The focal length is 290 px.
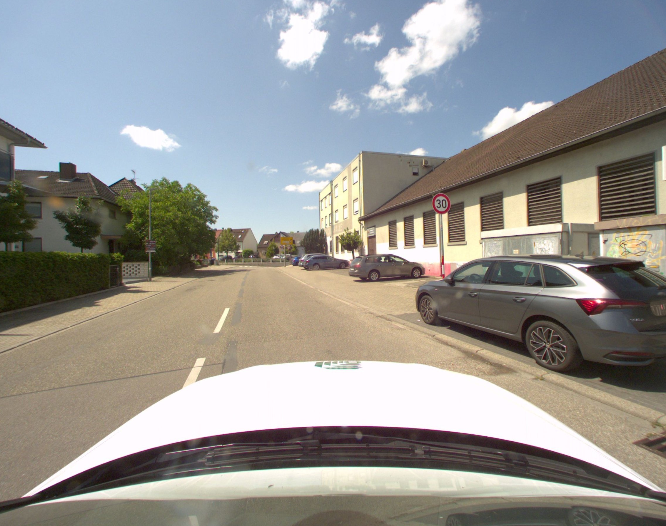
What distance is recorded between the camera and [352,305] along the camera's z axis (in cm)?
894

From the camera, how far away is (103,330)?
258 inches

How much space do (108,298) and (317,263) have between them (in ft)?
60.0

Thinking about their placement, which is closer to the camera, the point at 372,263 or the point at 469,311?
the point at 469,311

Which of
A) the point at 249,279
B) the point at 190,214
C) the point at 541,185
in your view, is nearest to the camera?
the point at 541,185

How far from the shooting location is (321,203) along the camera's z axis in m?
45.1

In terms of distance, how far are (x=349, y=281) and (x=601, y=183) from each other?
11053 millimetres

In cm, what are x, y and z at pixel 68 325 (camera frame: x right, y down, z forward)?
(-690, 159, 753)

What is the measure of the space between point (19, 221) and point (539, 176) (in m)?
19.4

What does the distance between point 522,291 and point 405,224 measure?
16.9 metres

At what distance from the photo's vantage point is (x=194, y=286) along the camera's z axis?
16.2 m

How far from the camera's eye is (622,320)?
123 inches

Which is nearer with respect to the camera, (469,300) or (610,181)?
(469,300)

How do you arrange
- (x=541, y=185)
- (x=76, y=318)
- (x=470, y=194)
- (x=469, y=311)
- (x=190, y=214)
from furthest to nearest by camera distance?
(x=190, y=214) > (x=470, y=194) > (x=541, y=185) > (x=76, y=318) > (x=469, y=311)

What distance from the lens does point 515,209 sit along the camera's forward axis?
1180cm

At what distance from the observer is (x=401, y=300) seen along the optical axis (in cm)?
930

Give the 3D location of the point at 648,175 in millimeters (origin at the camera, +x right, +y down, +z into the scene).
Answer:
(8783, -2401, 7798)

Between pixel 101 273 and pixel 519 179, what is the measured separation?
19853 millimetres

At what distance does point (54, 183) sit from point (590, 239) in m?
34.8

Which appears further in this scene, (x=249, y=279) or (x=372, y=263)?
(x=249, y=279)

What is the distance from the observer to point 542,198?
10.8 m

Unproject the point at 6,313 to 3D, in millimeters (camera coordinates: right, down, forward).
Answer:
(-9970, 1506, 8806)

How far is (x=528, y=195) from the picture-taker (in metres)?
11.2
